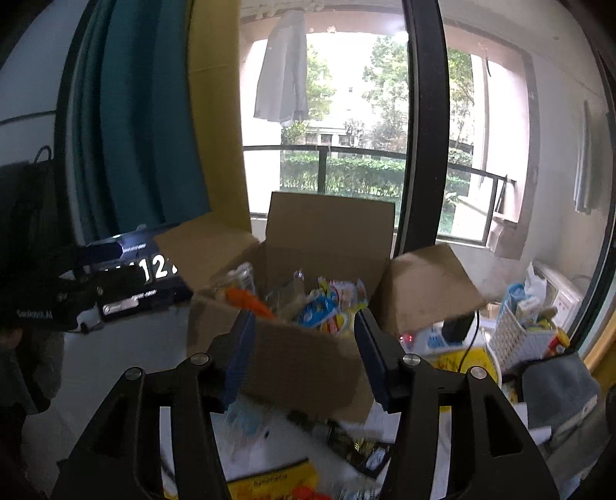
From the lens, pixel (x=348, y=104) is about 1.558 m away.
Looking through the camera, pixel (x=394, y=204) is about 0.444 m away.
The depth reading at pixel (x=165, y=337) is 0.373 m.
